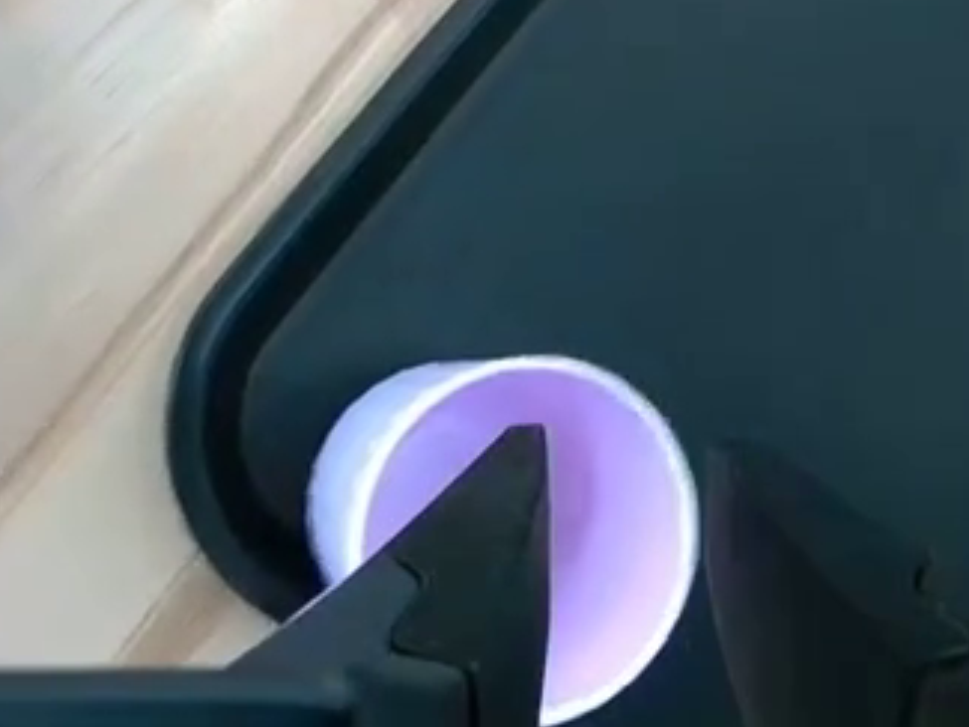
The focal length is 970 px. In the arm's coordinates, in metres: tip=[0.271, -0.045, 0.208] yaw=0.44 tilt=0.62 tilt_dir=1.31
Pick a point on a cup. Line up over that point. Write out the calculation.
Cup: at (615, 537)
Spot straight below the gripper: (294, 431)
Gap right in the picture ≈ 0.072 m
Gap up in the picture ≈ -0.028 m
Picture right, in the arm's axes = (cos(yaw), sin(yaw)) = (cos(0.44), sin(0.44)) = (0.905, 0.426)
Picture up, in the arm's axes = (-sin(yaw), cos(yaw)) = (-0.426, 0.905)
Move = gap right × picture right + gap up × picture up = 0.072 × (0.905, 0.426) + (-0.028) × (-0.426, 0.905) = (0.077, 0.005) m
Target = tip + move = (0.271, -0.045) + (0.077, 0.005) = (0.348, -0.040) m
Length of the move = √(0.077² + 0.005²) = 0.077 m
Lined up already (within 0.02 m)? 0.077 ≥ 0.02, so no
